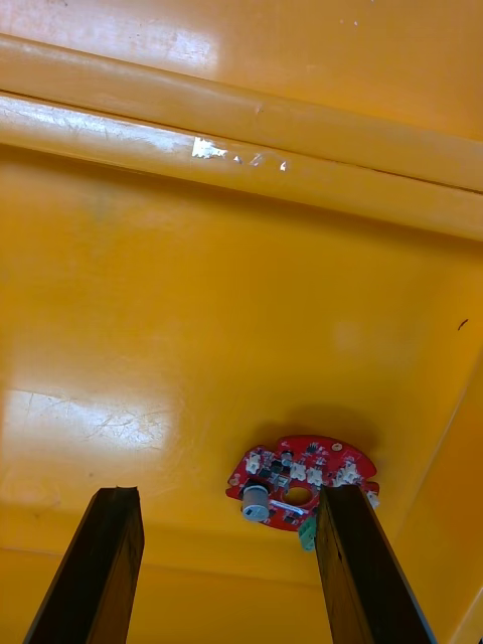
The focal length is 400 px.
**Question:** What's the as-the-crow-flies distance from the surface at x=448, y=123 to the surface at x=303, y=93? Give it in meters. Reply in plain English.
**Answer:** From the surface at x=448, y=123 to the surface at x=303, y=93 it is 0.07 m.

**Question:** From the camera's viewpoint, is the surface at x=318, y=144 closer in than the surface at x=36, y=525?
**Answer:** yes

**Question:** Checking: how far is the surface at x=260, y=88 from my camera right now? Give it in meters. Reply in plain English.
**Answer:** The distance between the lens and the surface at x=260, y=88 is 0.18 m.

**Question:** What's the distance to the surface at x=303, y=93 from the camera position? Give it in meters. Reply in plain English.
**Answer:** The distance from the camera to the surface at x=303, y=93 is 0.18 m.

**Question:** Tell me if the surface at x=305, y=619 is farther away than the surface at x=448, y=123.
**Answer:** yes

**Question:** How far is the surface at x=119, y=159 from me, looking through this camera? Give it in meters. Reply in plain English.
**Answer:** The surface at x=119, y=159 is at a depth of 0.13 m.

